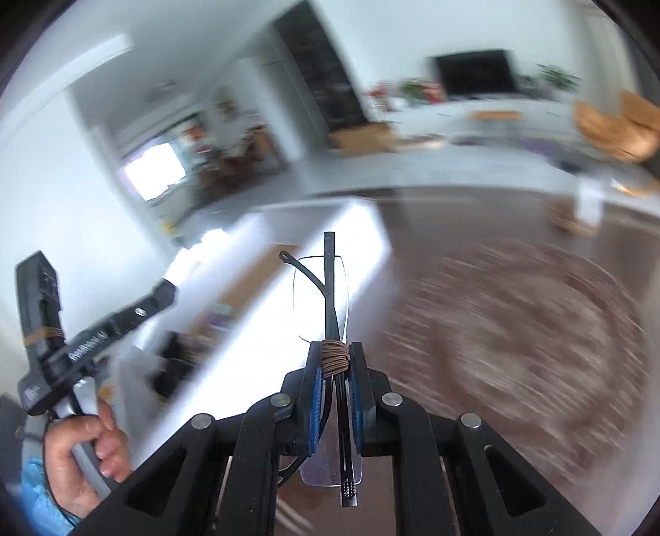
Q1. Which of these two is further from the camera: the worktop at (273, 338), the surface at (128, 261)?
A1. The farther one is the surface at (128, 261).

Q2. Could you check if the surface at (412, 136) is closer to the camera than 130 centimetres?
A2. No

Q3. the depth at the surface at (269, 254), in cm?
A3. 58.5 centimetres from the camera.

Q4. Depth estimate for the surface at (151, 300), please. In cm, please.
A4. That's 18.2 centimetres.

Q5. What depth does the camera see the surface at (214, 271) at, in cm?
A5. The surface at (214, 271) sits about 53.2 centimetres away.

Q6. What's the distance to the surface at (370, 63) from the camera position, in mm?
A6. 2347 millimetres, roughly.

